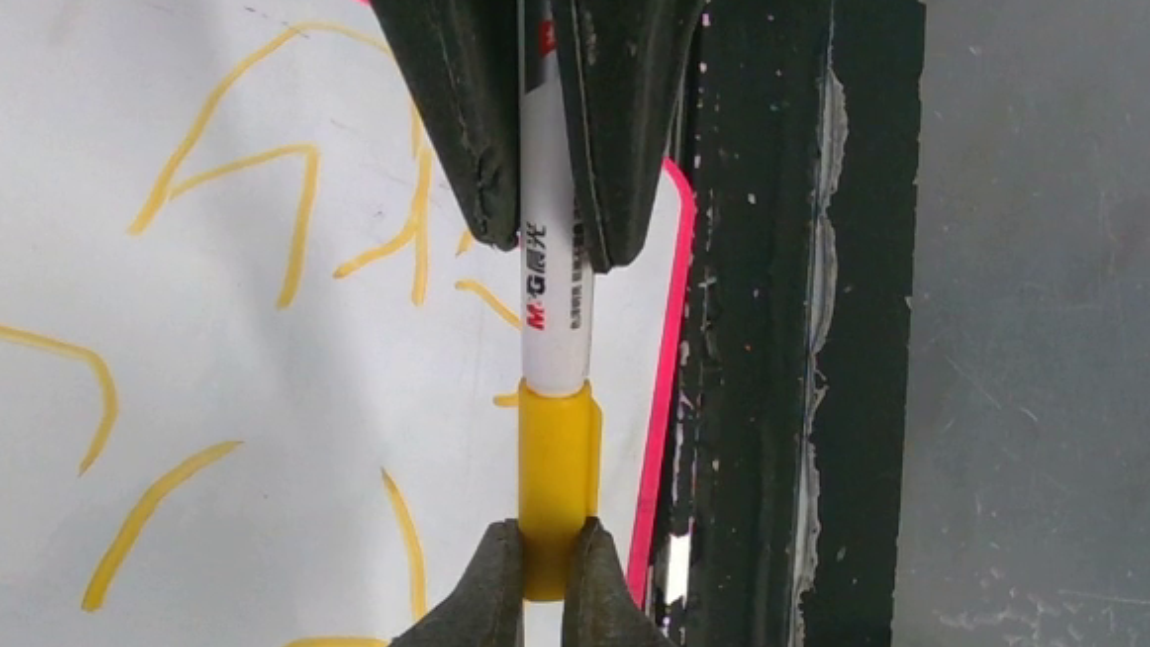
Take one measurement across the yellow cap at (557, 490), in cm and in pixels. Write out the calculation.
Actual span ≈ 1.2 cm
Opposite edges: (519, 490), (596, 490)
Span in pixels = 596 − 519 = 77 px
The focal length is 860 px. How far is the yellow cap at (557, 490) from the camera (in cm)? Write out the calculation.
Depth = focal length × actual span / span in pixels = 860 × 1.2 / 77 = 13.4 cm
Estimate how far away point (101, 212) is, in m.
0.21
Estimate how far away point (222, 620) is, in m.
0.18
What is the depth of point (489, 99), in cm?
9.1
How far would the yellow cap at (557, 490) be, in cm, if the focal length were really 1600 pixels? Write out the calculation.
Depth = focal length × actual span / span in pixels = 1600 × 1.2 / 77 = 24.9 cm
